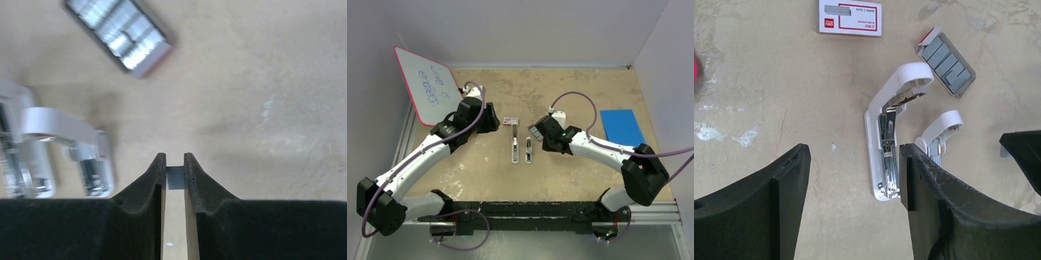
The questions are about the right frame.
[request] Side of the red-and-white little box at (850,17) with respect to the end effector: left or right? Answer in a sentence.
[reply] Compared with the jaws, the red-and-white little box at (850,17) is off to the left.
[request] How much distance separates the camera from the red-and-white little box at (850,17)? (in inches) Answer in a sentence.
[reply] The red-and-white little box at (850,17) appears at a camera distance of 12.5in.
